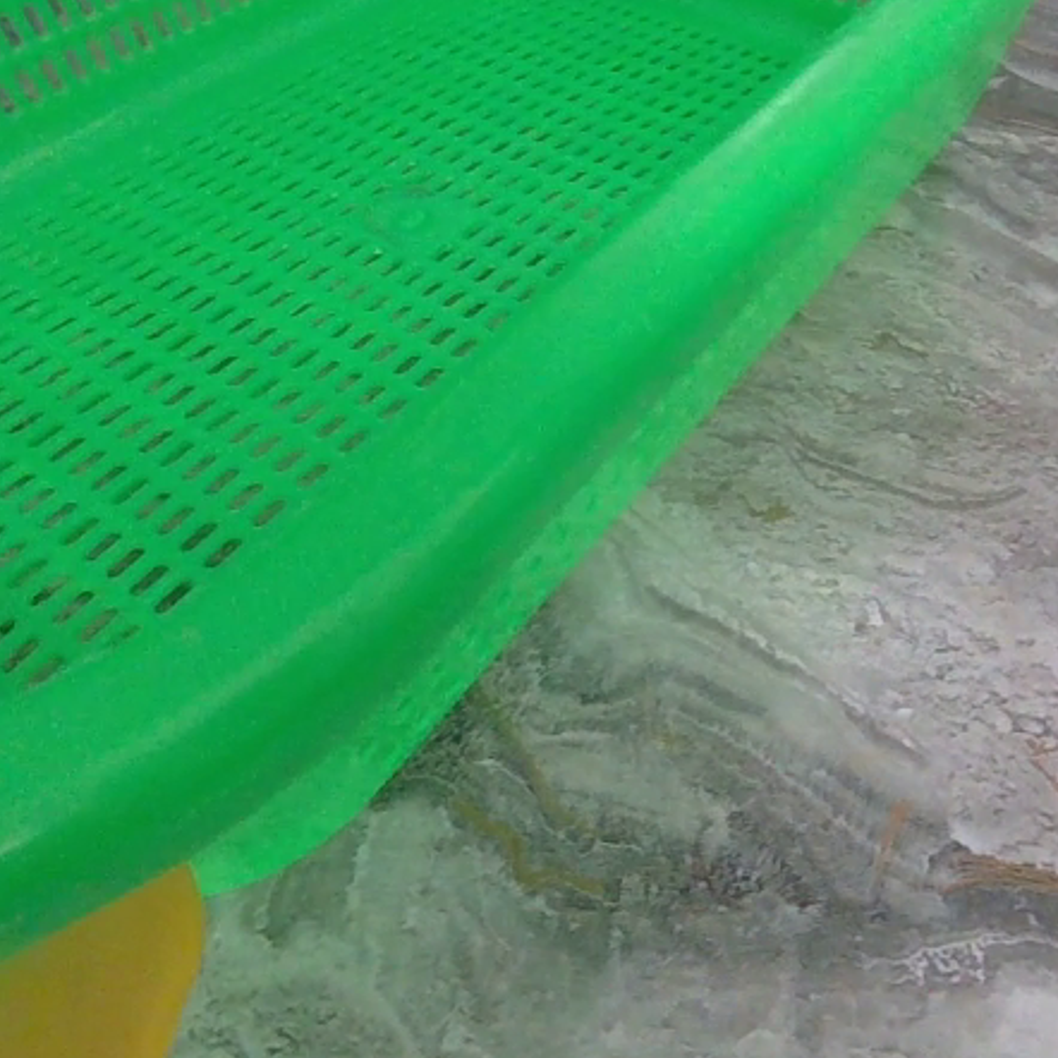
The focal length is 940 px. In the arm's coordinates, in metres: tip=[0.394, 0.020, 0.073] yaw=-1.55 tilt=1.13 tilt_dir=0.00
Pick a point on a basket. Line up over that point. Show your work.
Basket: pixel (309, 298)
Going straight down, the gripper lands at: (653, 1031)
Offset right in the picture ≈ -0.077 m
Offset up in the picture ≈ 0.144 m
Picture right, in the arm's axes = (cos(yaw), sin(yaw)) = (cos(-1.55), sin(-1.55)) = (0.021, -1.000)
Picture up, in the arm's axes = (-sin(yaw), cos(yaw)) = (1.000, 0.021)
Move = offset right × picture right + offset up × picture up = -0.077 × (0.021, -1.000) + 0.144 × (1.000, 0.021) = (0.142, 0.080) m
Goal = tip + move = (0.394, 0.020) + (0.142, 0.080) = (0.536, 0.100) m
Length of the move = √(0.142² + 0.080²) = 0.163 m
Already lined up (within 0.02 m)? 0.163 ≥ 0.02, so no
